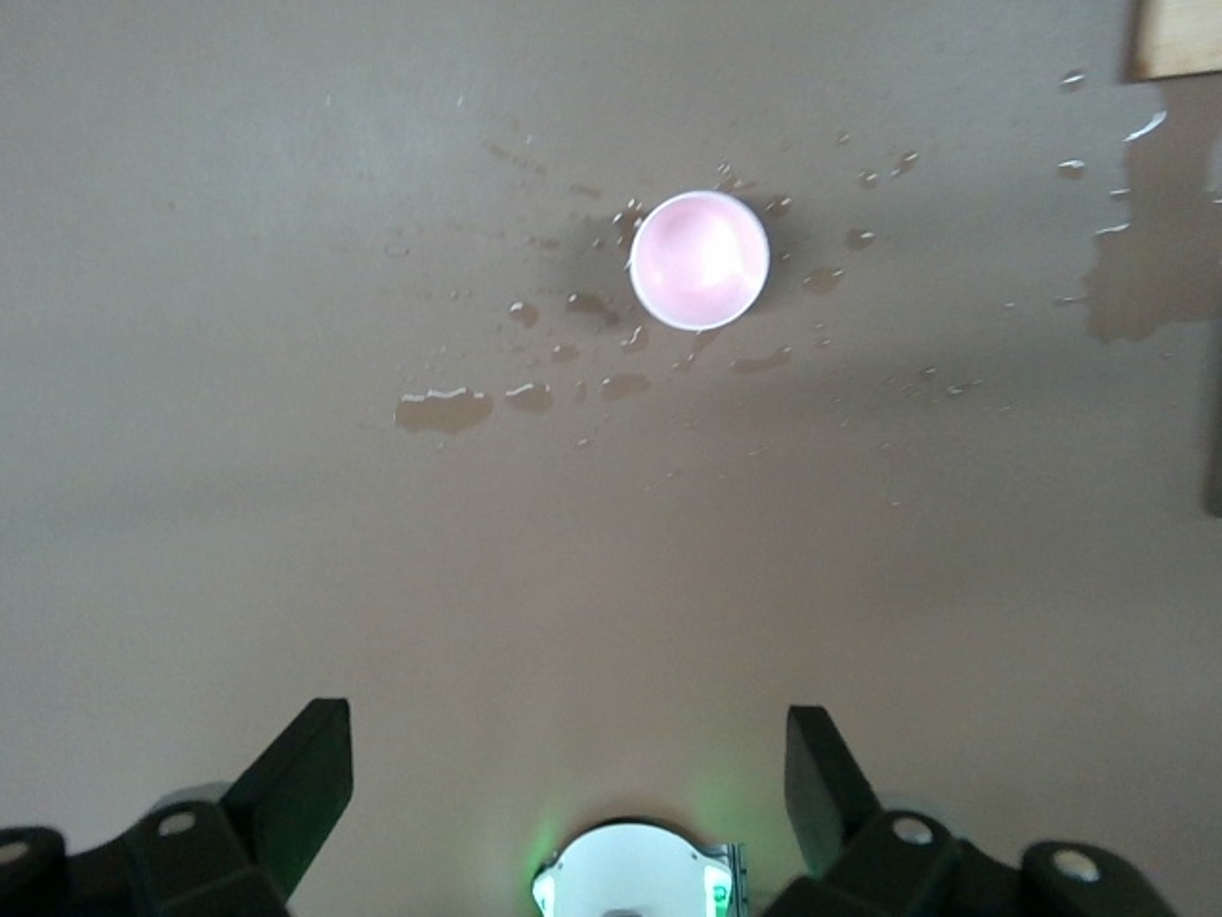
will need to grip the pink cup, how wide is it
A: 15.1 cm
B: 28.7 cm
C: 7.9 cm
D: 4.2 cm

C

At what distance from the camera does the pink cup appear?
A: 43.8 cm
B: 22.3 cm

A

